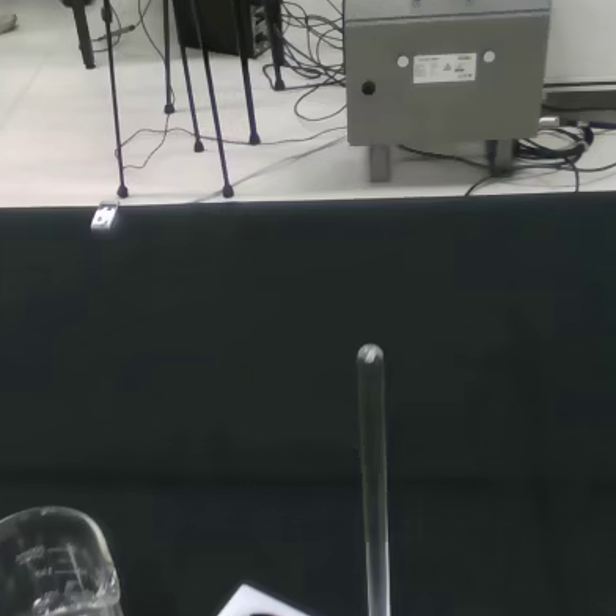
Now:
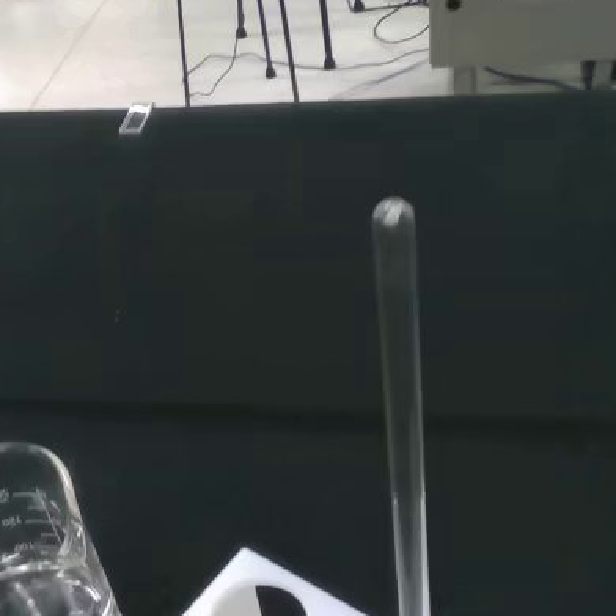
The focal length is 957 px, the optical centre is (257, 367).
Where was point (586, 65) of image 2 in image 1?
[489, 143]
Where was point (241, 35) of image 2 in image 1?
[170, 111]
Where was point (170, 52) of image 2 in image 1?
[103, 126]
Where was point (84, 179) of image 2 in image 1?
[62, 272]
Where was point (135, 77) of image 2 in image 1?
[70, 150]
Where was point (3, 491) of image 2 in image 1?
[41, 547]
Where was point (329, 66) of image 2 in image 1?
[254, 142]
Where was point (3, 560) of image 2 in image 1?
[37, 604]
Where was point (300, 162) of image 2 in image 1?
[252, 257]
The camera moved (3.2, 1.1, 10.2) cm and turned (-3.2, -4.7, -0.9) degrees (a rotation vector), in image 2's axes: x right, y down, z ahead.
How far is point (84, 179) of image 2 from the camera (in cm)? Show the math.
Same point in image 1: (62, 272)
Lens distortion: small
With the camera's turn undone = (62, 272) rotated by (3.2, 4.7, 0.9) degrees = (143, 217)
Shift in x = 143 - 84 = 59 px
Pixels from centre = 143 - 257 = -114 px
Depth = (focal length · move right - pixels from centre · move ahead) / shift = (957 · 3.2 - (-114) · 10.2) / 59 = (3062.4 - (-1162.8)) / 59 = 4225.2 / 59 = 71.6 cm
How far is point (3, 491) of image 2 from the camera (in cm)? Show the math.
Same point in image 1: (41, 547)
Lens distortion: small
With the camera's turn undone = (41, 547) rotated by (3.2, 4.7, 0.9) degrees = (121, 487)
Shift in x = 121 - 3 = 118 px
Pixels from centre = 121 - 257 = -136 px
Depth = (focal length · move right - pixels from centre · move ahead) / shift = (957 · 3.2 - (-136) · 10.2) / 118 = (3062.4 - (-1387.2)) / 118 = 4449.6 / 118 = 37.7 cm
